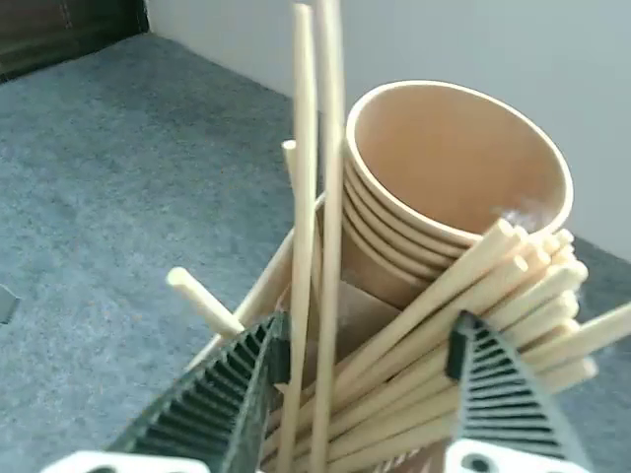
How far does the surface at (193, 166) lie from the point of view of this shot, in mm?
about 405 millimetres
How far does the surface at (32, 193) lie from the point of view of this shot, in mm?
about 367 millimetres
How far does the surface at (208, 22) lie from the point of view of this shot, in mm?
about 540 millimetres
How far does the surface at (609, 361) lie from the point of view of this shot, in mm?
about 313 millimetres
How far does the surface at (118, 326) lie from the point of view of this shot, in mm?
about 295 millimetres
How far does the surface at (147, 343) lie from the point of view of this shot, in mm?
about 290 millimetres
